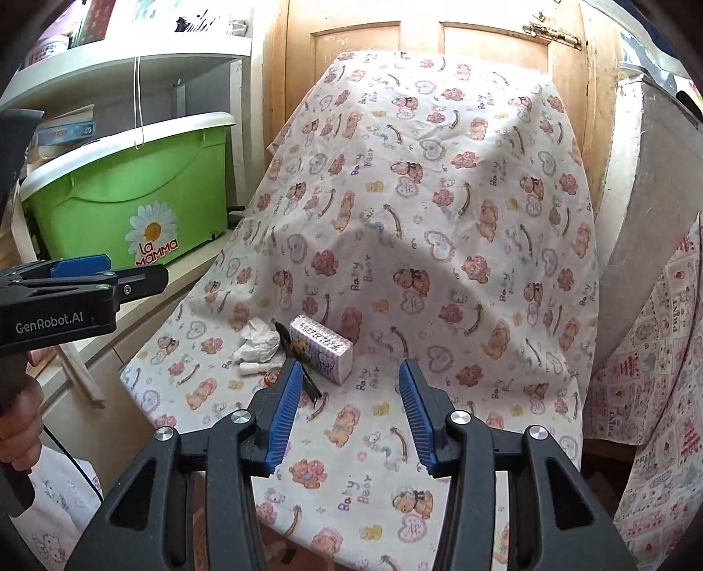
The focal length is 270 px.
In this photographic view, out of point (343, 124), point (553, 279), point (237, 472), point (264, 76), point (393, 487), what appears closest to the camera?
point (237, 472)

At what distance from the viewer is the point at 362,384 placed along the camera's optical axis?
0.286m

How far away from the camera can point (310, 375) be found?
0.300m

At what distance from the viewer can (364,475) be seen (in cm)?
20.4

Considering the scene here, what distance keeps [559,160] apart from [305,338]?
15.87 inches

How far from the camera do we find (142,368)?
0.906 ft

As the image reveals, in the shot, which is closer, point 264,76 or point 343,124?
point 343,124

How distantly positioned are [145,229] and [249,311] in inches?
10.37

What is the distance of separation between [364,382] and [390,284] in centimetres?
11.1

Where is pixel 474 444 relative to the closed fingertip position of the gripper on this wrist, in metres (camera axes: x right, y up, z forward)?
(0.033, -0.005, -0.068)

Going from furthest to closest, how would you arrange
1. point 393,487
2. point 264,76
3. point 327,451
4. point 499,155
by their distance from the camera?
point 264,76, point 499,155, point 327,451, point 393,487

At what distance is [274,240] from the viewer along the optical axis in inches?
13.05

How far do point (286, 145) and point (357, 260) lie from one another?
27.4 cm

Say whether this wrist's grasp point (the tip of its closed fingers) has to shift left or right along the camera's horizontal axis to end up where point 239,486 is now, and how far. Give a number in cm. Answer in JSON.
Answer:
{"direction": "left", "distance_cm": 2.7}

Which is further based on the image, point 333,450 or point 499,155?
point 499,155

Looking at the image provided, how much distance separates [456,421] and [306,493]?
0.629ft

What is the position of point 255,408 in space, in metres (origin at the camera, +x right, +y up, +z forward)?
(-0.032, -0.038, 0.080)

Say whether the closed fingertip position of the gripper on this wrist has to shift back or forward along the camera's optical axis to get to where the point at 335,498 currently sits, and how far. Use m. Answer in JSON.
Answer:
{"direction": "forward", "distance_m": 0.057}

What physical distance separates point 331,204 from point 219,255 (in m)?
0.255

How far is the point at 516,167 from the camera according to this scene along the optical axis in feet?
0.842

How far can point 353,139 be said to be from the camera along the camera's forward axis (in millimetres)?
294

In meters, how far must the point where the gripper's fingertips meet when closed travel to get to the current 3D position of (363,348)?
0.186

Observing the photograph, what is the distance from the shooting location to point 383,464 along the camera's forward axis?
212 millimetres

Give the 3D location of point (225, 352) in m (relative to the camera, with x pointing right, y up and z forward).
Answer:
(-0.163, -0.074, 0.318)

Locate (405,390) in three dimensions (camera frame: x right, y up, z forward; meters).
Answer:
(0.022, -0.037, 0.100)

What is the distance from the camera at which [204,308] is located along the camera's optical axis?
358mm

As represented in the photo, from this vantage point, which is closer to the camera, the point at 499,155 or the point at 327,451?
the point at 327,451
